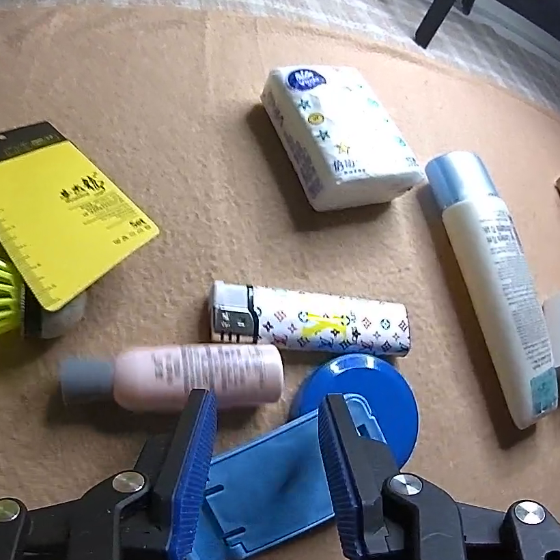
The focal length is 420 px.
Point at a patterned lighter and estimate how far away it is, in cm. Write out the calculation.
Location: (311, 322)
Edges: (307, 351), (314, 293)
Apparent span = sqrt((314 - 307)**2 + (351 - 293)**2) = 58 px
Real span ~ 2.2 cm
Depth = focal length * real span / apparent span = 420 * 2.2 / 58 = 15.9 cm
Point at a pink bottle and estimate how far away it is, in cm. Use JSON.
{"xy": [190, 377], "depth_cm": 12.3}
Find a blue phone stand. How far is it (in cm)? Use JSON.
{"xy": [265, 493], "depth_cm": 12.2}
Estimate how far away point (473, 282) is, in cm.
17.8
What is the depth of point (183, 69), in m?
0.193
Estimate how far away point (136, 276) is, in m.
0.148
